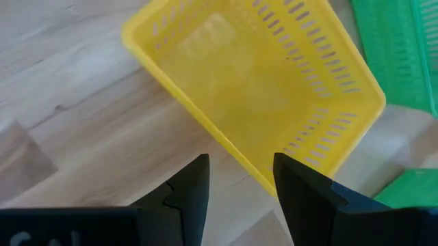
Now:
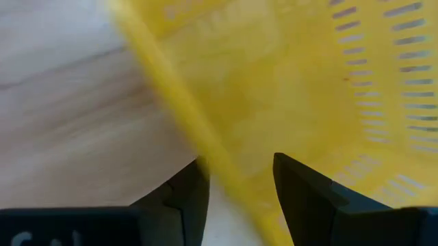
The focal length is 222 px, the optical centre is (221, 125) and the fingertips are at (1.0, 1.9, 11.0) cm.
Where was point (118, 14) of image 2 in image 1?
[130, 52]
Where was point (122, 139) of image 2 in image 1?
[149, 127]
